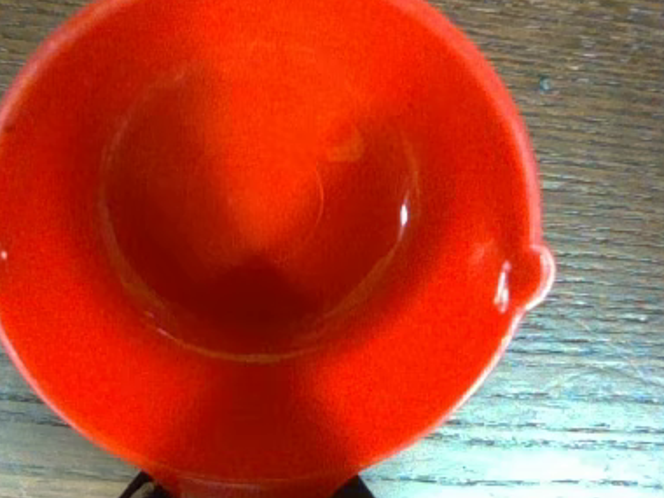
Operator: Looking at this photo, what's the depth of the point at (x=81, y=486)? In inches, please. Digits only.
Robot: 3.7
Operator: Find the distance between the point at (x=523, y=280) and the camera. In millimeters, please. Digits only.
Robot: 77
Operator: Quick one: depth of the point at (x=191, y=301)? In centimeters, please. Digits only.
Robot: 8.5
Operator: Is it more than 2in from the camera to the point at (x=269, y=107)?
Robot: yes
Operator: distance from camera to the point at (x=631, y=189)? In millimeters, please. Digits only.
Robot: 96
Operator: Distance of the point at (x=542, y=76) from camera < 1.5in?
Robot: no
